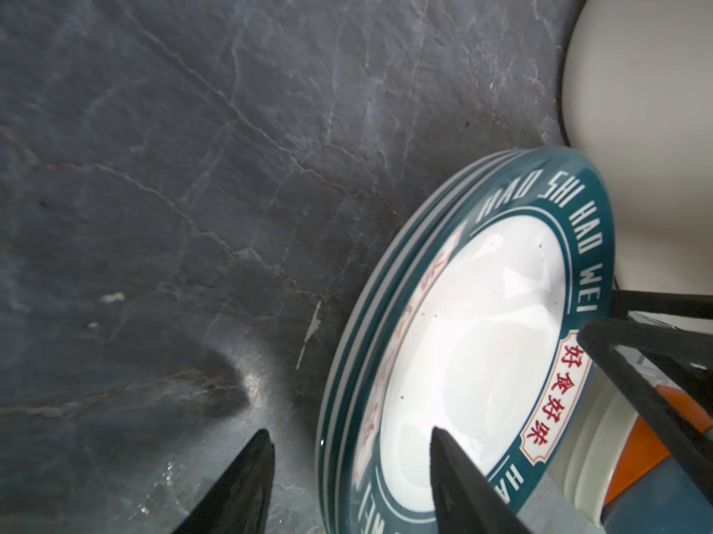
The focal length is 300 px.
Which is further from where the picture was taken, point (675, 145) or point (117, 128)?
point (675, 145)

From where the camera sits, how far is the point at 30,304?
0.066m

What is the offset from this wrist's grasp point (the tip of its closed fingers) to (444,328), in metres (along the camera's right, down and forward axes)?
(0.040, -0.028, 0.036)

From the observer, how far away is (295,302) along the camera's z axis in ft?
0.345

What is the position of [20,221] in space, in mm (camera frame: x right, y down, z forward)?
(-72, -9, 63)

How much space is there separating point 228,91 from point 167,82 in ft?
0.046

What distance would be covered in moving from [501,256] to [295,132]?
0.343 ft

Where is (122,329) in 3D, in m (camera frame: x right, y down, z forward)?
(-0.062, 0.015, 0.078)

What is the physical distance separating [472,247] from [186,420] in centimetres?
11.7

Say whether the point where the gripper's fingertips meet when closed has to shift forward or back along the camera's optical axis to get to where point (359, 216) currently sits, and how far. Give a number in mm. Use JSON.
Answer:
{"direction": "forward", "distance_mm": 20}

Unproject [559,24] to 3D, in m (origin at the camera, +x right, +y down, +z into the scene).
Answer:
(0.106, -0.118, 0.159)

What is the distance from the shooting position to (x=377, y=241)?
121mm

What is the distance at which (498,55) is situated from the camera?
138 millimetres

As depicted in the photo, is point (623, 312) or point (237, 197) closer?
point (237, 197)

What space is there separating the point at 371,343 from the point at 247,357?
0.145 ft

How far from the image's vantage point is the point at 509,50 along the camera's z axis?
0.462ft

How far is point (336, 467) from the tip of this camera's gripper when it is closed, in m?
0.008

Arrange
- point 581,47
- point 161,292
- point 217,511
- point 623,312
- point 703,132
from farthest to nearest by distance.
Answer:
point 623,312, point 581,47, point 703,132, point 161,292, point 217,511

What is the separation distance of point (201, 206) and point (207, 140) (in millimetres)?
16

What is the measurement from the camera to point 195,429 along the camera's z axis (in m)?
0.095

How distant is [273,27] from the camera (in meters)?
0.083

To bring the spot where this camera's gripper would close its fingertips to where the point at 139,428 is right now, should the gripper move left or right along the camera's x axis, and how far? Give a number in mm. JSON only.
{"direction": "left", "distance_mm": 61}

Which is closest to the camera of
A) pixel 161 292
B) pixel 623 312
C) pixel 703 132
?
pixel 161 292

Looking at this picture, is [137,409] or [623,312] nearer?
[137,409]

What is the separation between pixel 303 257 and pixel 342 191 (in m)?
0.026

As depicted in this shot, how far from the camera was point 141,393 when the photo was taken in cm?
8.3

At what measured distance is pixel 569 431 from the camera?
0.223 metres
